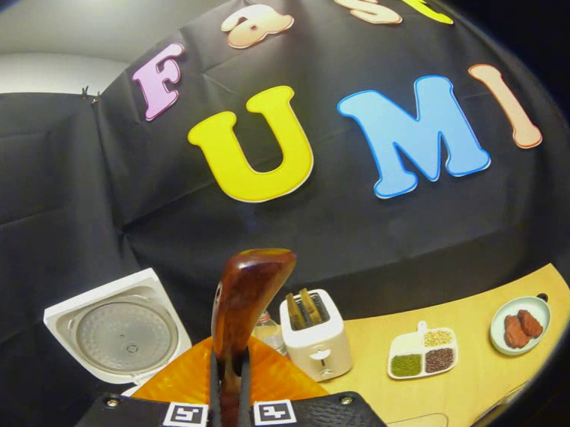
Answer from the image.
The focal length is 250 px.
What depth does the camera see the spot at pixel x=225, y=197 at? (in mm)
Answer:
690
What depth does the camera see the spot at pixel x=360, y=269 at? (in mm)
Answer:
604
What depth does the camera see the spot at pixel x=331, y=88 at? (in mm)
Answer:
543
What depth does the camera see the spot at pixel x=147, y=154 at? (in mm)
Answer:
714
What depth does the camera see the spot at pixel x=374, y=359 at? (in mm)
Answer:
434
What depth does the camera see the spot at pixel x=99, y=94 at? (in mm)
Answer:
788
